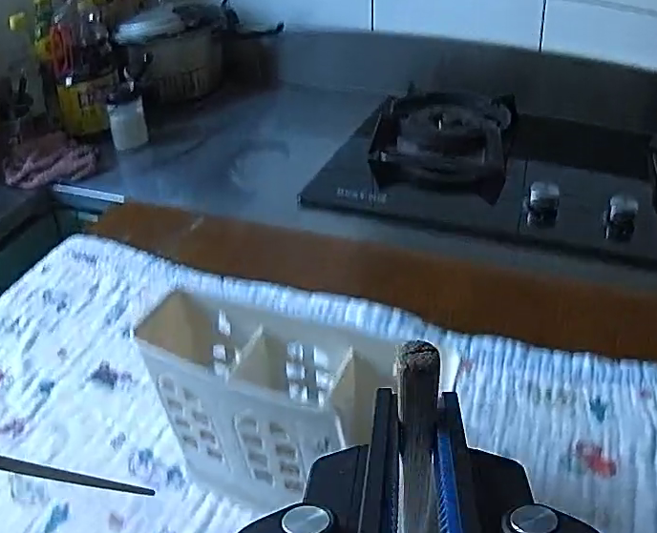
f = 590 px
Of the caddy seen at (258, 405) and the spot at (466, 21), the one farther from the camera is the spot at (466, 21).
The straight-line distance between the spot at (347, 503) and the caddy seen at (258, 405) is 0.237 m.
Depth comparison of the spot at (347, 503) and the spot at (387, 369): the farther is the spot at (387, 369).
As for the spot at (184, 302) and the spot at (7, 163), the farther away is the spot at (7, 163).
The image puts the spot at (207, 495) at a depth of 0.410 m.
Seen from the camera, the spot at (447, 289) lies at a depth of 0.602 m.
A string stretched from the spot at (207, 495) to the spot at (387, 369) would measure 0.179 m.
